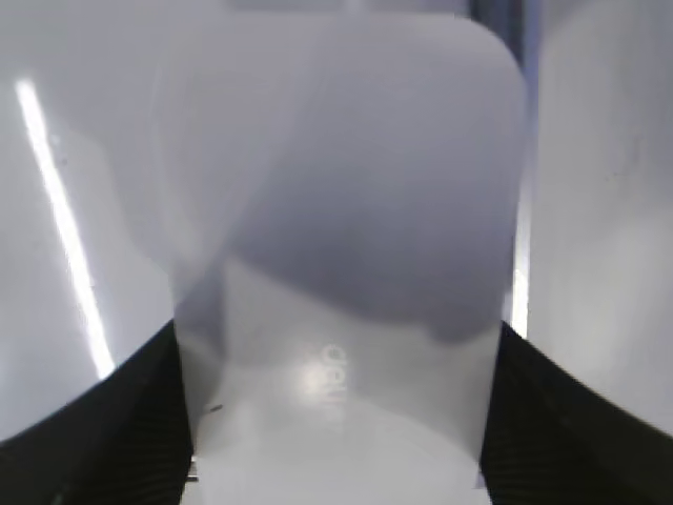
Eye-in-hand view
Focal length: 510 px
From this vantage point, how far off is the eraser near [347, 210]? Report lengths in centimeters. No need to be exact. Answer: It's about 9 cm away.
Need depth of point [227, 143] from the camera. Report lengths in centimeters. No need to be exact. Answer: The camera is 9 cm from point [227, 143].
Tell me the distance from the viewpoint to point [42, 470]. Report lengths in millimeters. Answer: Somewhere near 64 mm.
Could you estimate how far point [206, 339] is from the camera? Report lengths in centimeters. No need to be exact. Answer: Point [206, 339] sits about 10 cm away.
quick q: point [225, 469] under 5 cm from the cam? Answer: No
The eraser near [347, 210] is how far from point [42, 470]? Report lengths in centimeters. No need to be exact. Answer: Around 6 cm.
